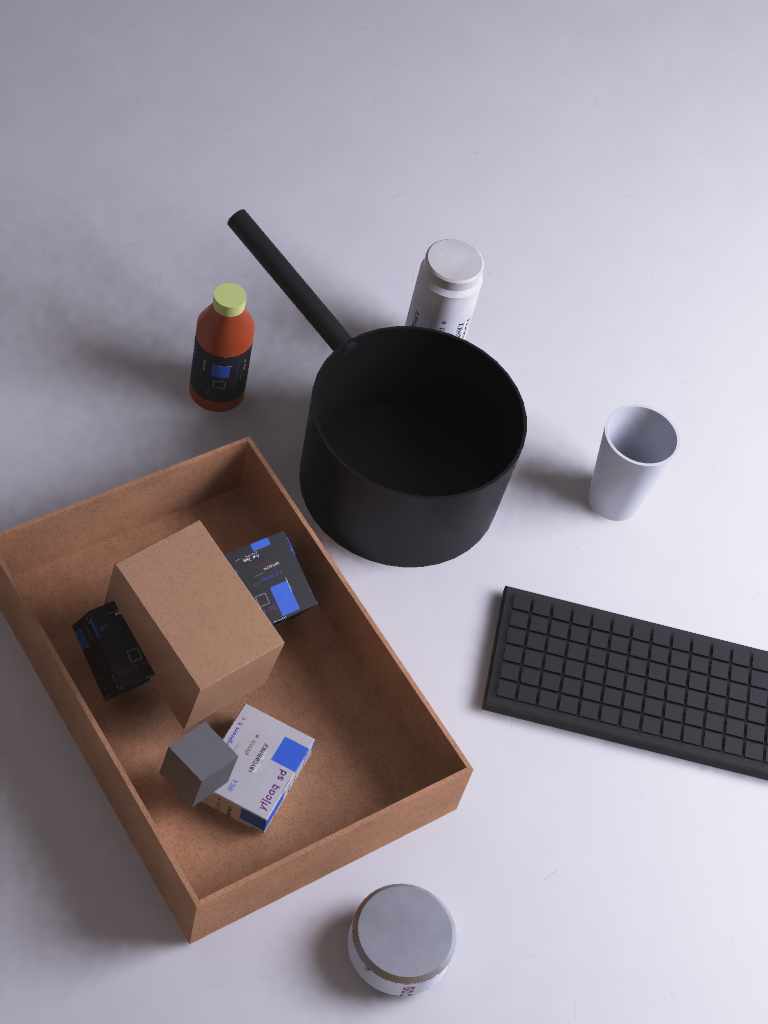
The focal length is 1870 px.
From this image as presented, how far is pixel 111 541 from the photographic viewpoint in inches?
67.06

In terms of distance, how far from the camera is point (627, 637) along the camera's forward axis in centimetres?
171.9

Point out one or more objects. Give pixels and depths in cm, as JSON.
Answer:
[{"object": "box", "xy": [194, 623], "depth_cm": 151.2}, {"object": "bottle", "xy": [222, 350], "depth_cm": 173.7}]

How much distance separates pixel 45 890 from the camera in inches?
59.28

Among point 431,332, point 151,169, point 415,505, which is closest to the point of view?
point 415,505

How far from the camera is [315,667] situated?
1.662 metres

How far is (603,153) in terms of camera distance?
211.0cm

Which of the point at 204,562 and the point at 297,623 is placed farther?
the point at 297,623

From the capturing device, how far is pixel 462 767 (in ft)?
5.097

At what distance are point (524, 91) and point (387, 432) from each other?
1.779ft

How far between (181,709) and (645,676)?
0.433 meters

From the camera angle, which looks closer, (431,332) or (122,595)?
(122,595)

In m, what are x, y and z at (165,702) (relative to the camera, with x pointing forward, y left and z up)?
(1.617, 0.189, -0.165)

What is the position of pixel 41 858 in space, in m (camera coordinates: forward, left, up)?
(1.521, 0.279, -0.282)

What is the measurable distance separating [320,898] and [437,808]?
0.408ft

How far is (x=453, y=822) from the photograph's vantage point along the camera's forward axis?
62.95 inches

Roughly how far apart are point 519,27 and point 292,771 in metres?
1.048

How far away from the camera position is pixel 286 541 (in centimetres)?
163.0
